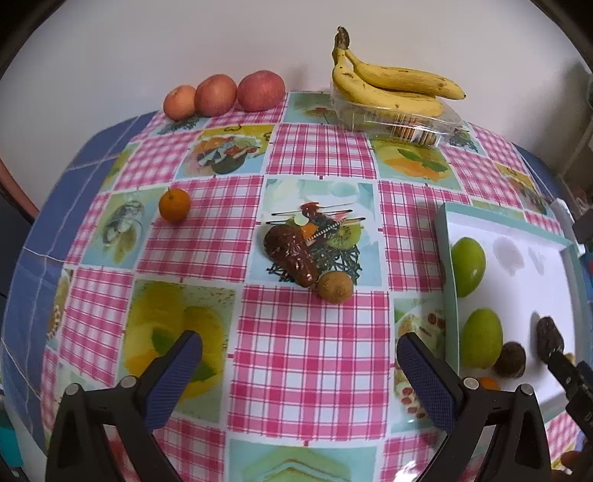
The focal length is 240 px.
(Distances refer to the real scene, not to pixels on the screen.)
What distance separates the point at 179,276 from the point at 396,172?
0.833 feet

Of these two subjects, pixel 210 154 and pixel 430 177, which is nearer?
pixel 430 177

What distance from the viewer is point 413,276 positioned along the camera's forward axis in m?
0.19

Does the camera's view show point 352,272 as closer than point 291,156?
Yes

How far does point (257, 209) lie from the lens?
23.0cm

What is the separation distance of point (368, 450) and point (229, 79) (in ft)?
1.64

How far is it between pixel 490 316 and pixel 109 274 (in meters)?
0.37

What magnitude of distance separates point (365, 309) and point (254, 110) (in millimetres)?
334

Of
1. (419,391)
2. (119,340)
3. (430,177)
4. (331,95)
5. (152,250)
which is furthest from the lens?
(331,95)

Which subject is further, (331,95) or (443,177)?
(331,95)

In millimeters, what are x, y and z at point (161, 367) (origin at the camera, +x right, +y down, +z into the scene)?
(-52, 46, 68)

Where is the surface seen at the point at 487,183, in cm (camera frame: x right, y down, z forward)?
(26.8, -8.9, 24.2)

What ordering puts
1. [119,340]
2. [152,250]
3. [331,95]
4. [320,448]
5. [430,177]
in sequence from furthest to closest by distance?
[331,95] → [430,177] → [152,250] → [119,340] → [320,448]

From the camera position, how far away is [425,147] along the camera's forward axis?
0.28m

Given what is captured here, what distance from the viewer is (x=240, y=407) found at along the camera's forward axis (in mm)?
138

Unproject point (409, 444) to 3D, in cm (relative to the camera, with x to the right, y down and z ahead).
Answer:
(9.0, 15.5, 11.4)

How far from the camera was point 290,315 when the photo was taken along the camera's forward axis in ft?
0.58

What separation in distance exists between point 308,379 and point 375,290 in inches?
3.52

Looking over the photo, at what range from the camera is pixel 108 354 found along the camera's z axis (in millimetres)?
154

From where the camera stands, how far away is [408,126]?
25.4cm

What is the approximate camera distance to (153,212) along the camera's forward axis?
0.782ft

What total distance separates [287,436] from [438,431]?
0.12m

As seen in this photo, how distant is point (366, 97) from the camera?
0.24 m
